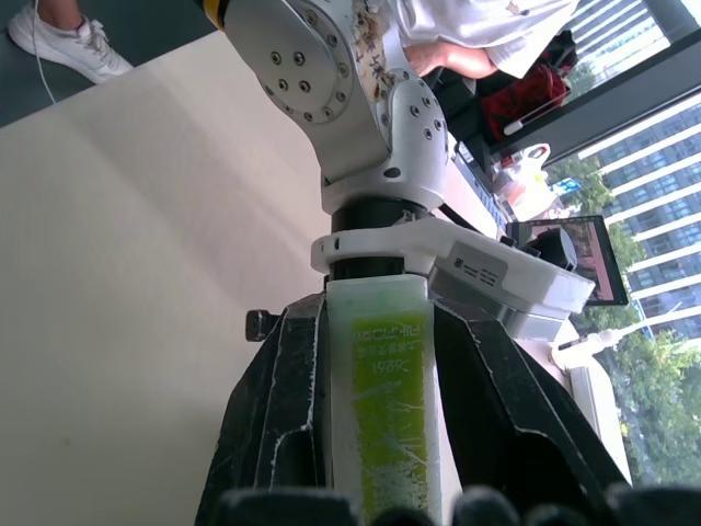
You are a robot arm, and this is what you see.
How far away from the viewer does pixel (x=562, y=413) sit? No need to be exact.
approx. 0.06 metres
How far away from the viewer does pixel (x=389, y=406) sit? No need to be exact.
approx. 0.09 metres
How far away from the viewer does pixel (x=366, y=93) sit? No need to be exact.
approx. 0.16 metres
How far away from the viewer does pixel (x=505, y=281) sit? No need to be exact.
approx. 0.13 metres
How far away from the viewer does pixel (x=287, y=270) sit? No need to be exact.
approx. 0.29 metres
How far away from the viewer does pixel (x=228, y=333) sit? No need to be exact.
approx. 0.24 metres
